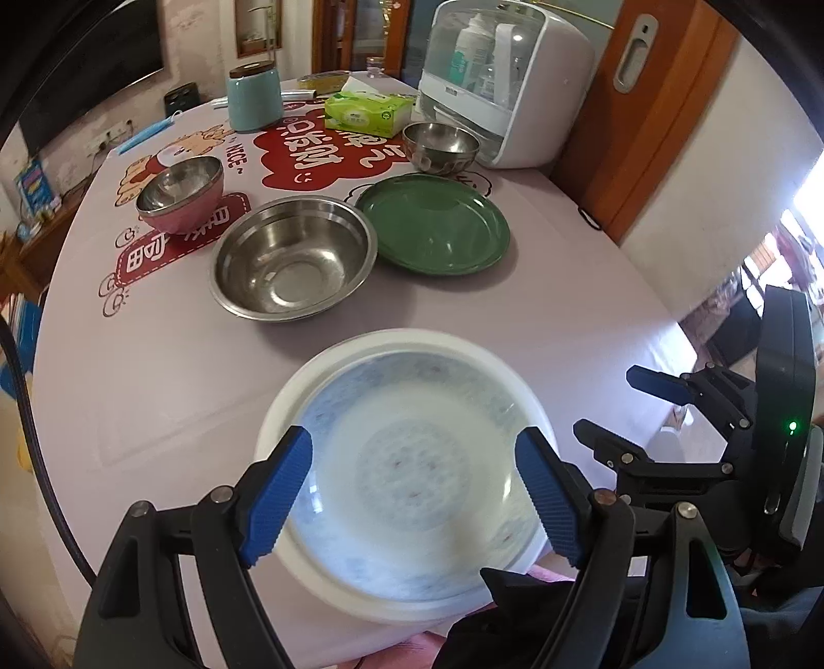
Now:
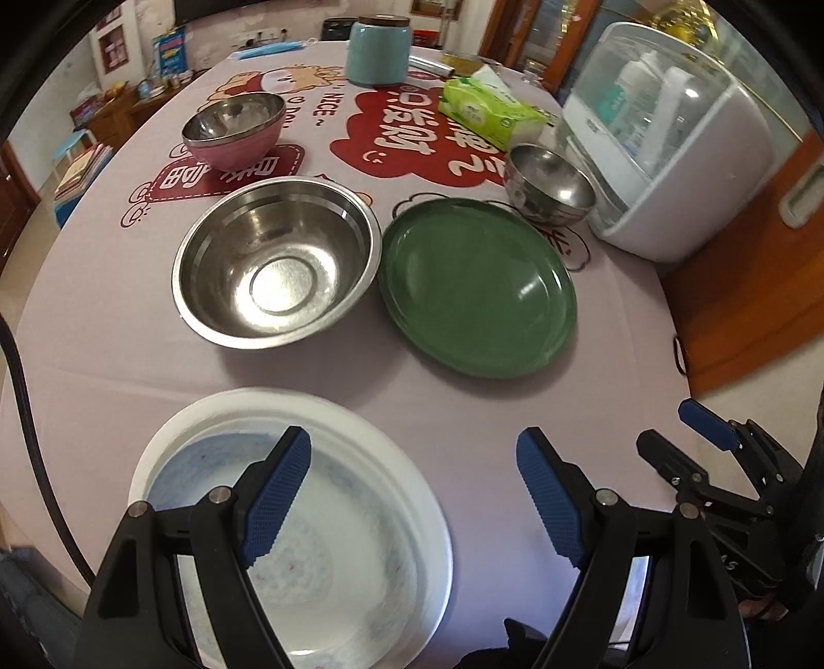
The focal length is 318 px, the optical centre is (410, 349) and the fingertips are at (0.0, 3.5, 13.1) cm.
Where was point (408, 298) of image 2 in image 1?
[394, 251]
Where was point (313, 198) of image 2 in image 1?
[296, 212]
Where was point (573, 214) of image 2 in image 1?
[468, 158]
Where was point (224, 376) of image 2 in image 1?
[288, 363]
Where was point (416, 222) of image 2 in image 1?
[373, 201]
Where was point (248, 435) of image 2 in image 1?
[348, 374]
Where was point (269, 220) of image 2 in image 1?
[277, 233]
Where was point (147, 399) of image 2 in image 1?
[216, 429]
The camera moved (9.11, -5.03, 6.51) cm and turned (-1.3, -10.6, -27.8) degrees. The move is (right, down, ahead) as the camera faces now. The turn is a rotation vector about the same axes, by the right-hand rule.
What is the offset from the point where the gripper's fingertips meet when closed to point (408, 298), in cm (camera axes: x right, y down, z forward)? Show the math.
Match in image 1: (394, 251)
Lens distortion: small
Corrected for the turn = (394, 251) rotated by (1.3, 10.6, 27.8) degrees = (502, 259)
Disparity in x = 502 - 408 = 94 px
Pixels from centre = 502 - 410 = 92 px
Depth = (focal length * move right - pixels from centre * move ahead) / disparity = (318 * 9.11 - 92 * 6.51) / 94 = (2896.98 - 598.92) / 94 = 2298.06 / 94 = 24.4 cm
Right of the camera = (x - centre x) * depth / focal length = (408 - 410) * 24.4 / 318 = -0.2 cm
Down from the camera = (y - centre y) * depth / focal length = (298 - 349) * 24.4 / 318 = -3.9 cm
Offset = (right, down, depth) - fingertips = (-0.2, -3.9, 24.4) - (0.0, 3.5, 13.1) = (-0.2, -7.4, 11.3) cm
Between the fingers? no
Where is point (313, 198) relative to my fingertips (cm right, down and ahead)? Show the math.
Match in image 1: (296, 212)
Lens distortion: large, but it mostly cancels out here
Corrected for the turn = (296, 212) rotated by (1.3, 10.6, 27.8) degrees = (432, 184)
Disparity in x = 432 - 313 = 119 px
Pixels from centre = 432 - 410 = 22 px
Depth = (focal length * move right - pixels from centre * move ahead) / disparity = (318 * 9.11 - 22 * 6.51) / 119 = (2896.98 - 143.22) / 119 = 2753.76 / 119 = 23.1 cm
Right of the camera ≈ -8.0 cm
Down from the camera ≈ -12.3 cm
Offset = (right, down, depth) - fingertips = (-8.0, -12.3, 23.1) - (0.0, 3.5, 13.1) = (-8.0, -15.8, 10.0) cm
Between the fingers? no
